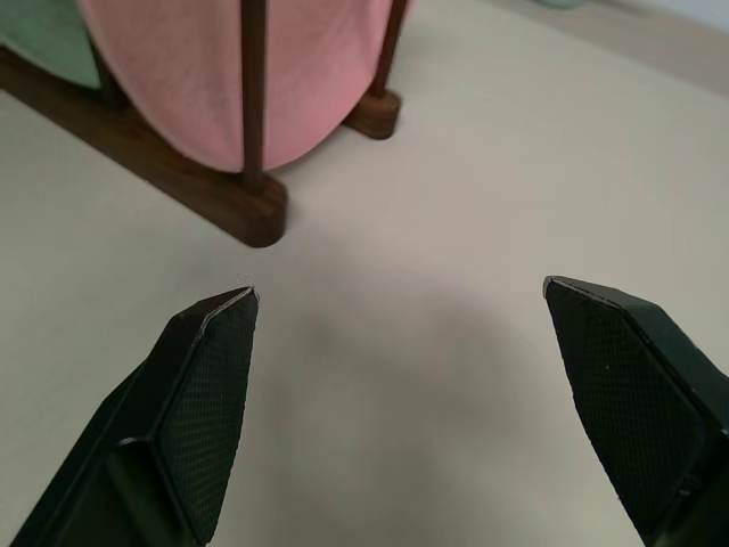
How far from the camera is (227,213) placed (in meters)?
0.177

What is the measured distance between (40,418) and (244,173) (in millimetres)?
103

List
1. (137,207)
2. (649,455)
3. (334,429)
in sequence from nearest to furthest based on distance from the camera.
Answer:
(649,455) → (334,429) → (137,207)

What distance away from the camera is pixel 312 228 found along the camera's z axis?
0.192 meters

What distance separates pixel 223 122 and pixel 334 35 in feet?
0.253

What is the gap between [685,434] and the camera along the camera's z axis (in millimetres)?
60

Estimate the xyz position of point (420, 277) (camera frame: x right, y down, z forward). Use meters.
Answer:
(0.025, 0.002, 0.181)

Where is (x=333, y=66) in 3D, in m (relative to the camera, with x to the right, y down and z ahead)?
(-0.012, -0.098, 0.212)

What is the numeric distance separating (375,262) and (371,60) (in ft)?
0.366

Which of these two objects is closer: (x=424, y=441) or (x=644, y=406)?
(x=644, y=406)

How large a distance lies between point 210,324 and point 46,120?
196mm

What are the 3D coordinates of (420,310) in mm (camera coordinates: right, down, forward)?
(23, 14, 169)

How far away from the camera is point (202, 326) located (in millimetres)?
74

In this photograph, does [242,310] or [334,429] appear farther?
[334,429]

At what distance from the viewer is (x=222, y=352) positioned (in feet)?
0.255

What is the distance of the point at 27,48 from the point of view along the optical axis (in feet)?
0.586

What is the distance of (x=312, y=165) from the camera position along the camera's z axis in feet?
0.709

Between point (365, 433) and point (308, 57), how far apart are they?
159 millimetres

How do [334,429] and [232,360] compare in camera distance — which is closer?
[232,360]

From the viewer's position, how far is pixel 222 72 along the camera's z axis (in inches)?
6.04

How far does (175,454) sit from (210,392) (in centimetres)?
1.1

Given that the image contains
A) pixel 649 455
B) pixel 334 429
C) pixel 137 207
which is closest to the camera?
pixel 649 455

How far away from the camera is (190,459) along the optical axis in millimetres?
65
